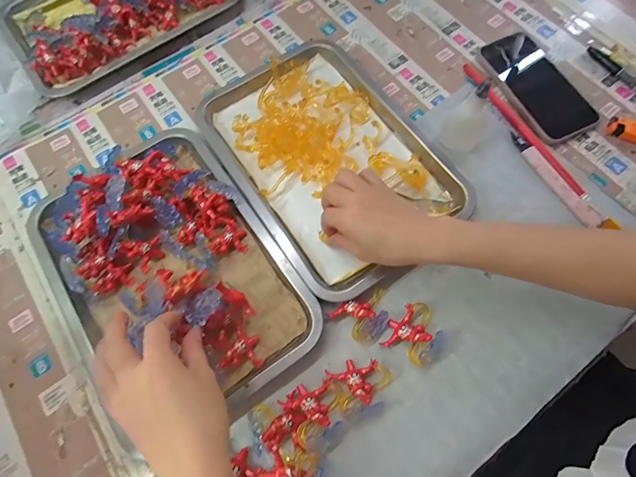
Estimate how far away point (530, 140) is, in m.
0.413
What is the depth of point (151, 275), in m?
0.335
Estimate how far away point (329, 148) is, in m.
0.401
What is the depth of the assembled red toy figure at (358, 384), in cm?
33.1
